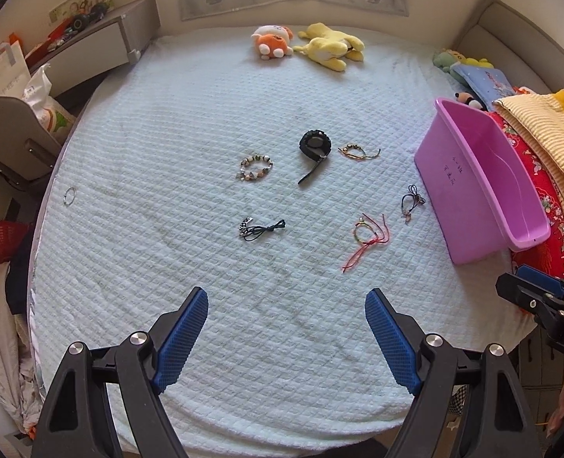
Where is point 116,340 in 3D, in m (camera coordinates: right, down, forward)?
(-0.299, 0.201, 0.323)

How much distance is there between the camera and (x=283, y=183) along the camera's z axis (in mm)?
468

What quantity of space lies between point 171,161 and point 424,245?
0.572m

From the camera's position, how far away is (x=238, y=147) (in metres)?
0.498

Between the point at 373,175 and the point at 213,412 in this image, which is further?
the point at 373,175

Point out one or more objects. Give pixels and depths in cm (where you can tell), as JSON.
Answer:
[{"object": "small ring", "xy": [70, 194]}, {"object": "beaded bracelet", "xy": [254, 167]}, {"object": "dark cord", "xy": [261, 228]}, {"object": "red quilt", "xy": [541, 185]}, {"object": "red-string bracelet", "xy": [368, 239]}, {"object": "black watch", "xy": [314, 149], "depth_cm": 51.7}]

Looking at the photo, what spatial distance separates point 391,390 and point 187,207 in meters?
0.507

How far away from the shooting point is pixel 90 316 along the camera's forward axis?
332 millimetres

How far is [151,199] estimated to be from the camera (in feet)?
1.439

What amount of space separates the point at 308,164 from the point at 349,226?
161 millimetres

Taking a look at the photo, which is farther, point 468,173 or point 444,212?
point 444,212

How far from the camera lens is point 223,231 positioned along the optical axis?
422 millimetres

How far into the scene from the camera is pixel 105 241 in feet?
1.296

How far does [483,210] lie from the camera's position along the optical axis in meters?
0.307

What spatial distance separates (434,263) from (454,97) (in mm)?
814

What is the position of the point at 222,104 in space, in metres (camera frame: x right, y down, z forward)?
(-0.158, -0.326, 0.558)

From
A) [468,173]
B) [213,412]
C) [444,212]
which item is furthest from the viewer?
[444,212]

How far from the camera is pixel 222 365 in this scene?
1.081ft
